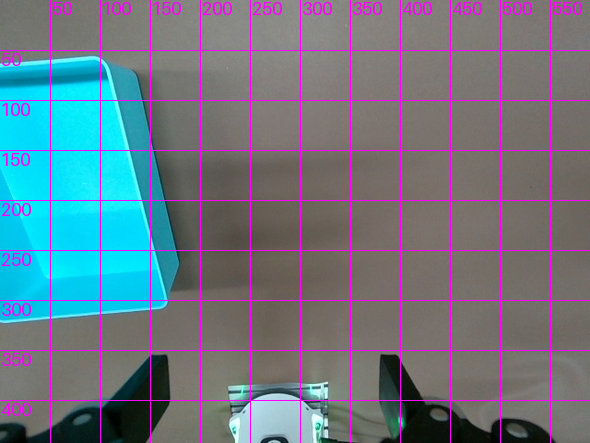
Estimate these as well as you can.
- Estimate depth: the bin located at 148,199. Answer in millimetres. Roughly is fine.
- 454 millimeters
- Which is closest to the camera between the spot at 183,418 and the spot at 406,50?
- the spot at 406,50
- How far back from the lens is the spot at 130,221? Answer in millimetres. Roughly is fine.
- 552 millimeters
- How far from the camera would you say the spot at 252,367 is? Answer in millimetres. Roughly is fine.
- 678 millimeters
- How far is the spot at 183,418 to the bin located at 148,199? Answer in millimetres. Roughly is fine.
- 505 millimeters
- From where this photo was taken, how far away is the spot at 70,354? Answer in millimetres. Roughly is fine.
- 647 millimeters
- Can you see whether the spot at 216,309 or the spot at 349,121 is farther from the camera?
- the spot at 216,309
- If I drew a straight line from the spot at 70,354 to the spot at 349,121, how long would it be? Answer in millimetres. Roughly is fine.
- 637 millimeters
